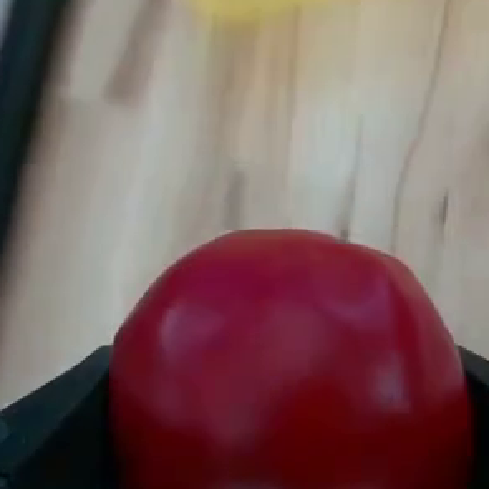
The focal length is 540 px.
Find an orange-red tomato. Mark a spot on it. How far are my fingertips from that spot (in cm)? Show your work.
Where the fingertips would meet: pixel (283, 375), depth ≈ 11.0 cm
Orange-red tomato: pixel (292, 415), depth ≈ 7.4 cm
Ahead = object depth - fingertip depth = 7.4 - 11.0 = -3.6 cm
Right of the fingertips ≈ -0.2 cm
Down from the fingertips ≈ -0.1 cm
Total distance = √(ahead² + right² + down²) = √((-3.6)² + (-0.2)² + (-0.1)²) = 3.6 cm
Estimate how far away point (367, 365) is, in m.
0.076
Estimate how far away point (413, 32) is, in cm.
22.4
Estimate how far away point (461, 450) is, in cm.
8.3
